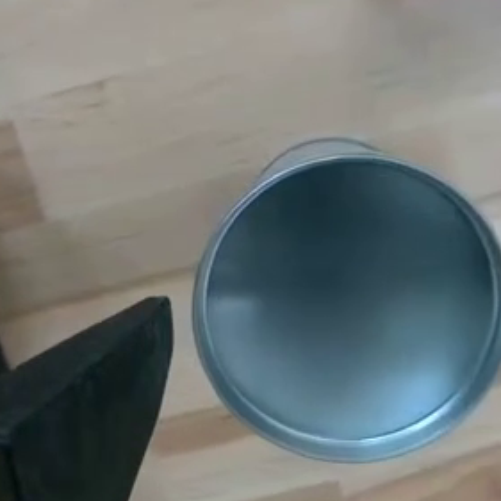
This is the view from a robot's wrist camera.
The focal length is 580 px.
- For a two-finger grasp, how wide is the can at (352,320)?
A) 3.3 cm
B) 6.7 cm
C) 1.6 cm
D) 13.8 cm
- B)
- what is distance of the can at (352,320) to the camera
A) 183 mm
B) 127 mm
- B)
